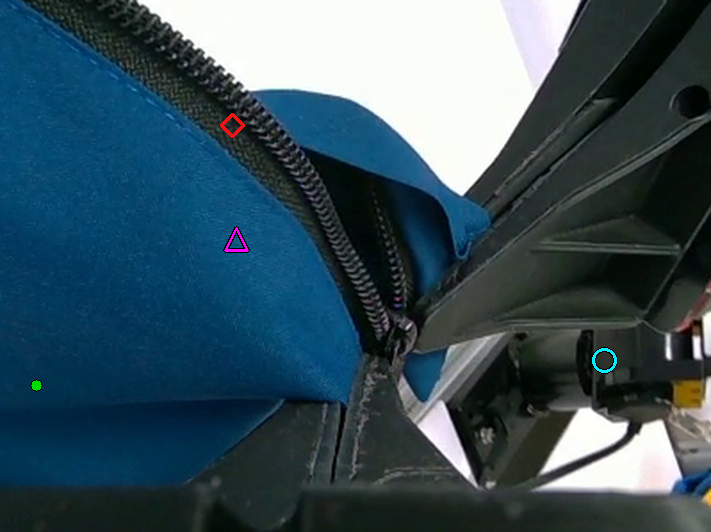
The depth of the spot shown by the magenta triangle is 10.6 centimetres.
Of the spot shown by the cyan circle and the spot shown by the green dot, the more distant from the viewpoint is the spot shown by the cyan circle.
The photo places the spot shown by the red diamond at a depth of 10.4 centimetres.
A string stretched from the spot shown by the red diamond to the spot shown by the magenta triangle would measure 1.7 centimetres.
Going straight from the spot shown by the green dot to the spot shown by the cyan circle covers 41.9 centimetres.
